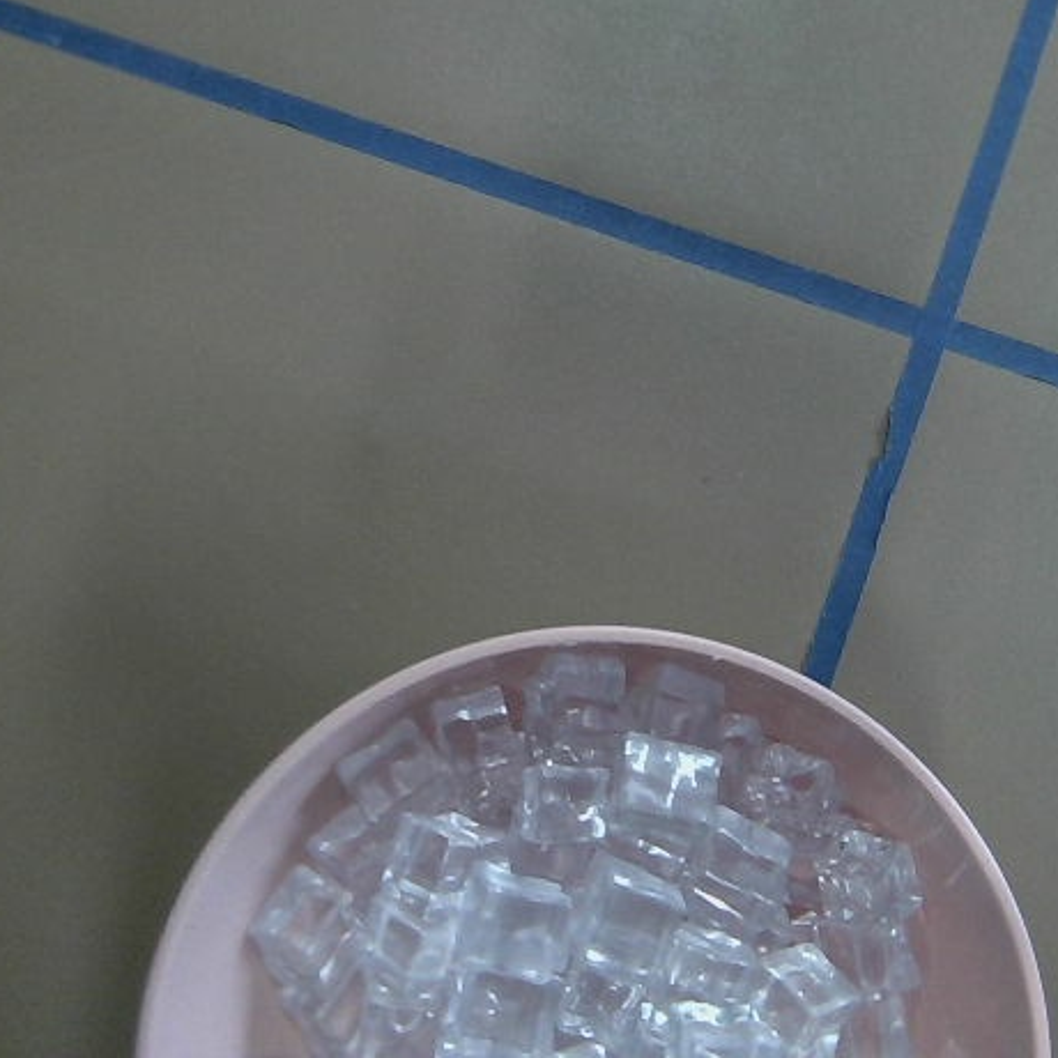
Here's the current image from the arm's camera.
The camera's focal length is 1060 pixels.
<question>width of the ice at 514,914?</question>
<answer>27 millimetres</answer>
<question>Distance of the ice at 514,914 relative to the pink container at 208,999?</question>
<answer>78 millimetres</answer>
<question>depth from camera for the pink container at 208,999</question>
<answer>261 millimetres</answer>
